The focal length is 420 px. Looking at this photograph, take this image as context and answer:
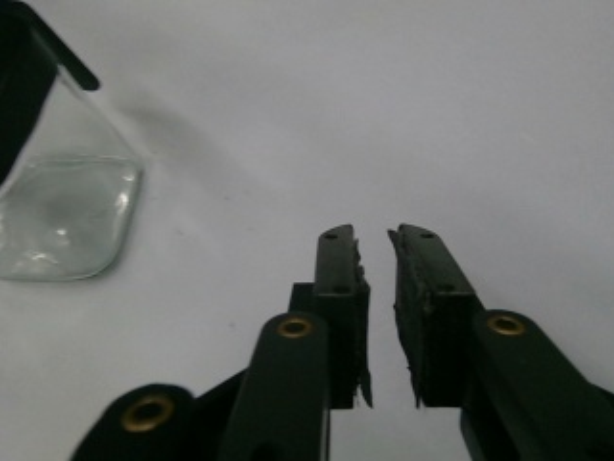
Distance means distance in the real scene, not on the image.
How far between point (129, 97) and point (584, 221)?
24.2cm

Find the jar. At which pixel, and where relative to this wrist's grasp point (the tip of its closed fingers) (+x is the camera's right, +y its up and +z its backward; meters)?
(29,181), offset (-0.161, 0.032, -0.115)

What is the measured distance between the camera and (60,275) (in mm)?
200

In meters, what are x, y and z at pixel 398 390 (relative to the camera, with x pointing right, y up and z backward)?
(0.035, -0.061, -0.156)

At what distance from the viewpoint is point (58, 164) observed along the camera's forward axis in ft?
0.751

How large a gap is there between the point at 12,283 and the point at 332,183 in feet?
0.508

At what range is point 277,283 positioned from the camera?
7.17 inches

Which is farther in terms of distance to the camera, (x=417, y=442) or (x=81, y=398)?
(x=81, y=398)

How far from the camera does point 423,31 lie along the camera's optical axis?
9.21 inches

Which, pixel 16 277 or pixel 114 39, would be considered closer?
pixel 16 277

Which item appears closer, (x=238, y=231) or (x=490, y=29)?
(x=238, y=231)

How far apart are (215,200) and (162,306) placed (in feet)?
0.178

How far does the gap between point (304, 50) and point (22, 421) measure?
0.725 ft

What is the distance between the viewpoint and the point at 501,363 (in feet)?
0.191

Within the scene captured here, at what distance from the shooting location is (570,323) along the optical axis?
154mm

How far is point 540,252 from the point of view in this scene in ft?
0.552

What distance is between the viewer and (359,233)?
18.6 cm

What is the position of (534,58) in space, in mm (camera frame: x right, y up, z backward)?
(122, 92, -214)
